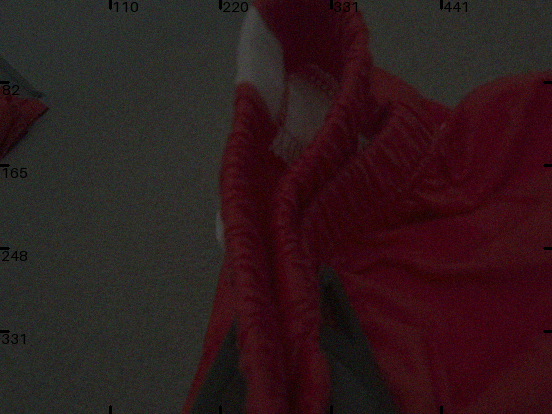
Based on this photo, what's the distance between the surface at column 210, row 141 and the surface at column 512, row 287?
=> My estimate is 217 mm.
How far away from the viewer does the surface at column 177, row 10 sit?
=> It's about 764 mm away.
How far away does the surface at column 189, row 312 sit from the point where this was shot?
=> I'd estimate 218 mm.
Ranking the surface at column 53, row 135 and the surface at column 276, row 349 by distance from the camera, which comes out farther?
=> The surface at column 53, row 135 is deeper.
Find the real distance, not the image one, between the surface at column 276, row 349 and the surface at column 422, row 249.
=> I'd say 80 mm.
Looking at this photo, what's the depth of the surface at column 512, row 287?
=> It's roughly 128 mm from the lens.
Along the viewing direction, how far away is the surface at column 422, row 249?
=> 139 mm or so.
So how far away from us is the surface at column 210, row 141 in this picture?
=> About 298 mm from the camera.
